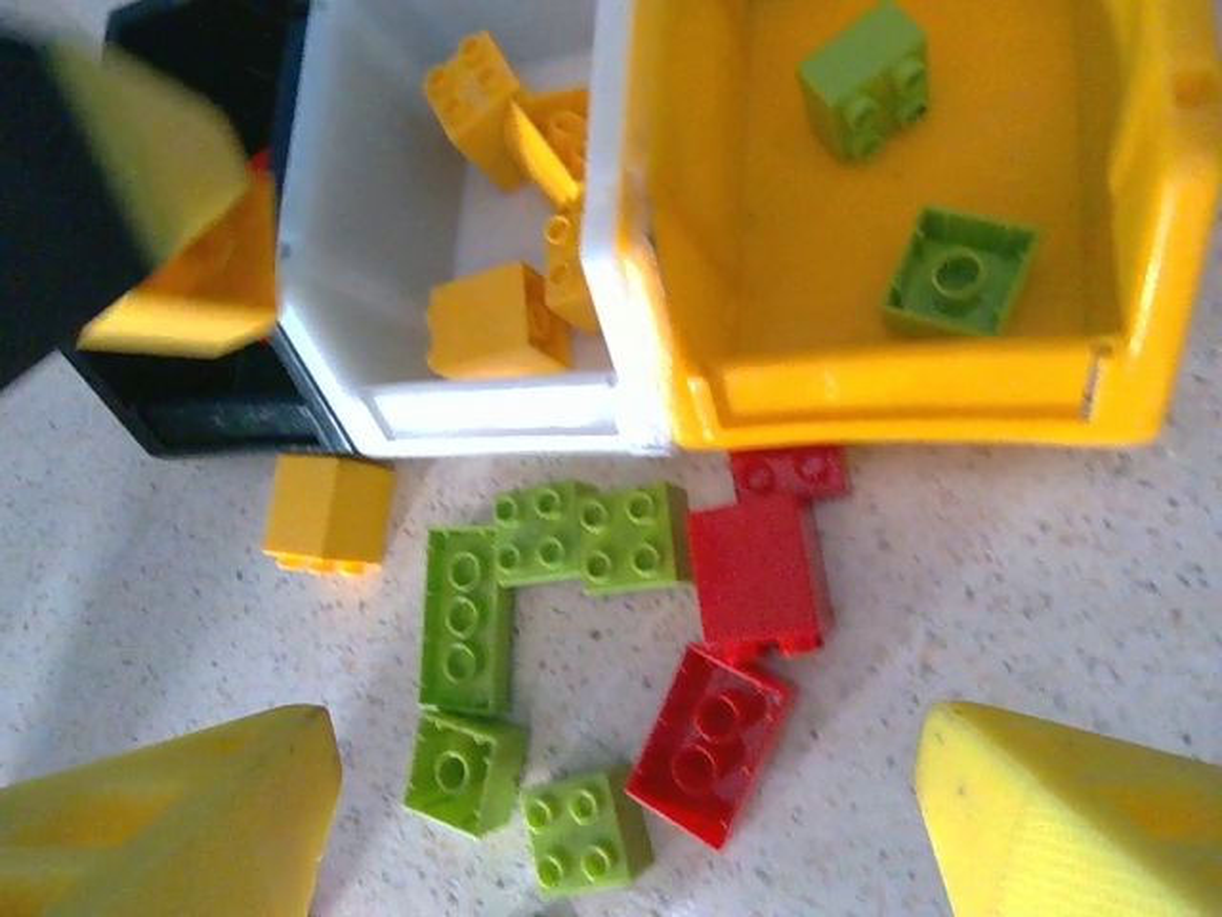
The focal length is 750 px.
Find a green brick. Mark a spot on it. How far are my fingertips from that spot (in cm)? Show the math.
Where the fingertips would meet: pixel (625, 744), depth ≈ 9.3 cm
Green brick: pixel (863, 85), depth ≈ 21.0 cm
Ahead = object depth - fingertip depth = 21.0 - 9.3 = 11.7 cm
Right of the fingertips ≈ 7.0 cm
Down from the fingertips ≈ -14.3 cm
Total distance = sqrt(ahead^2 + right^2 + down^2) = sqrt(11.7^2 + 7.0^2 + (-14.3)^2) = 19.8 cm
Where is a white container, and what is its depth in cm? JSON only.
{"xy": [388, 218], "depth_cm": 26.9}
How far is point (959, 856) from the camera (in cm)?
8.3
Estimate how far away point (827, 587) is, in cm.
22.2
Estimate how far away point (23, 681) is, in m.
0.38
